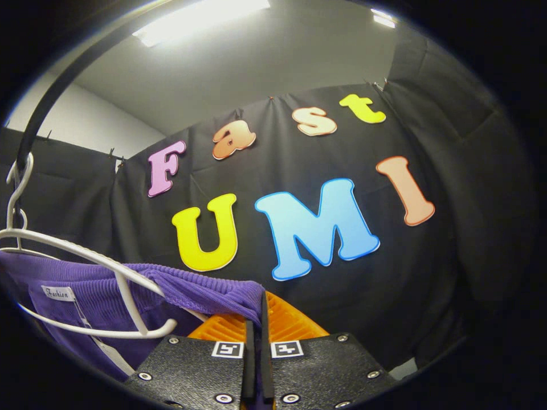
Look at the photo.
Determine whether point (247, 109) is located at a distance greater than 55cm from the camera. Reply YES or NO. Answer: YES
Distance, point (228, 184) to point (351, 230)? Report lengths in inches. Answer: About 19.5in.
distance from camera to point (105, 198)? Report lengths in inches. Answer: Estimated at 30.0in.
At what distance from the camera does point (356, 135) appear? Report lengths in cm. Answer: 64.9cm from the camera.
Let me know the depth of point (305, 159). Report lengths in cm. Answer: Estimated at 65.9cm.
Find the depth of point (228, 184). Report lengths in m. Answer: The depth is 0.712m.
